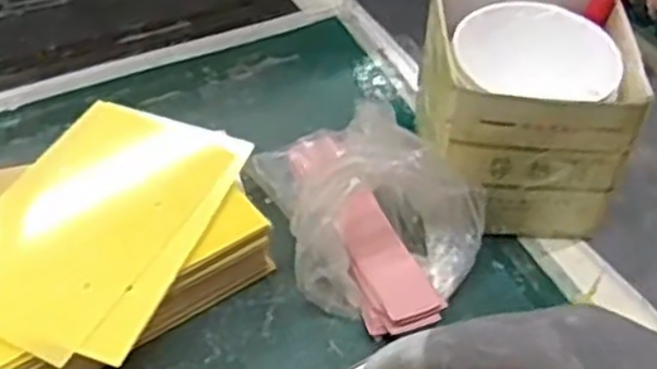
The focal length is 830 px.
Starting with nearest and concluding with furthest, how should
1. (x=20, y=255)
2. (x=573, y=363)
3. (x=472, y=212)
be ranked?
1. (x=573, y=363)
2. (x=20, y=255)
3. (x=472, y=212)

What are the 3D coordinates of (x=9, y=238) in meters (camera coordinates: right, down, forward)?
(-0.165, 0.028, 0.428)

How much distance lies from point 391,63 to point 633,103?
219 mm

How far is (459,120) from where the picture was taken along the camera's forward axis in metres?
0.445

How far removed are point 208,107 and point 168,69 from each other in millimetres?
53

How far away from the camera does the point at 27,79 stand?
606 mm

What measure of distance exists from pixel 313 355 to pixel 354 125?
143mm

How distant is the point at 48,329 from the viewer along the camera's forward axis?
400mm

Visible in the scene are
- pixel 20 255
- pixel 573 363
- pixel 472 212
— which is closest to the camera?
pixel 573 363

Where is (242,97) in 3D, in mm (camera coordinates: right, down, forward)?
(-61, -61, 597)

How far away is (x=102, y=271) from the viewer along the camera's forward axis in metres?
0.423

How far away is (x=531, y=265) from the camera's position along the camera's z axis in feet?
1.633

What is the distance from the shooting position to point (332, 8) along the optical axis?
667mm

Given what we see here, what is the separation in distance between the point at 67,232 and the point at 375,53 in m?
0.285

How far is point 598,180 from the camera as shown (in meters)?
0.476

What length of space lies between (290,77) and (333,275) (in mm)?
199

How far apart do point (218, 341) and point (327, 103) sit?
0.207 m

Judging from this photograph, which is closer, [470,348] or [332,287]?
[470,348]

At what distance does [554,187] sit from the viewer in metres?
0.478

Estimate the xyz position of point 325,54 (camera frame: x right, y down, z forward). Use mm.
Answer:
(-2, -96, 629)

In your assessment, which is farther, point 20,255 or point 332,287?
point 332,287

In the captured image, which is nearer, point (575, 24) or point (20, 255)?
point (20, 255)

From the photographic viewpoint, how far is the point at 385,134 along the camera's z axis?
19.39 inches
